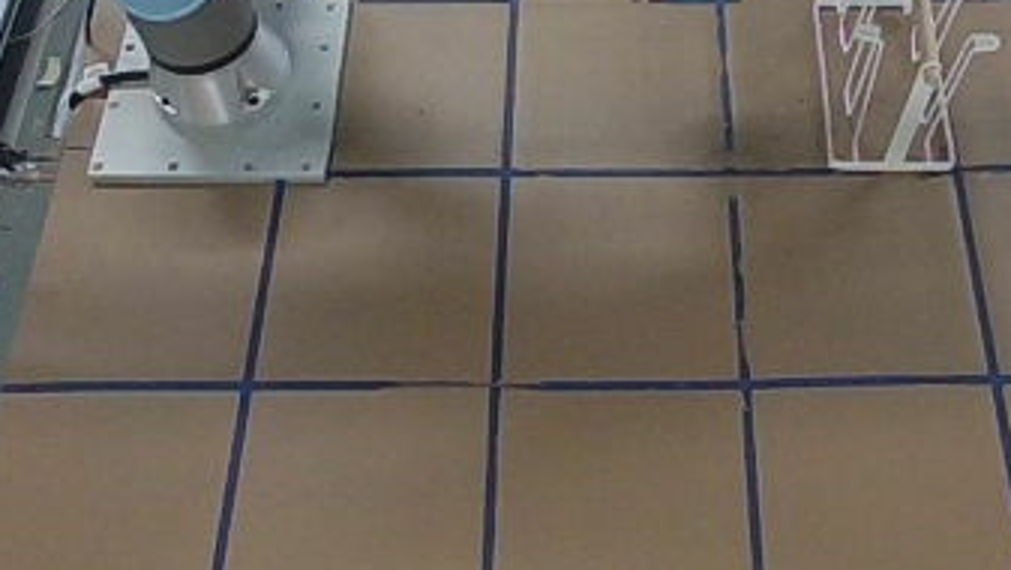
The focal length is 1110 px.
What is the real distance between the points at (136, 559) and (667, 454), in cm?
48.3
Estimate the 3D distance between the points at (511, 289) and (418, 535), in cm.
25.6
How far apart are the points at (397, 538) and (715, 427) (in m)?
0.31
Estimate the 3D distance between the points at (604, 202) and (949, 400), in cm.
39.4
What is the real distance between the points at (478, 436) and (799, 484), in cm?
30.0
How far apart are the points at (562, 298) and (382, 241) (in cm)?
19.9
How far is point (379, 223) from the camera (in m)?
1.15
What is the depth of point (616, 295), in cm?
111.0
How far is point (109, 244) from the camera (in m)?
1.14
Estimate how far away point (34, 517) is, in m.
1.00
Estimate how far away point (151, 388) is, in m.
1.06
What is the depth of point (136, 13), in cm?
105.2
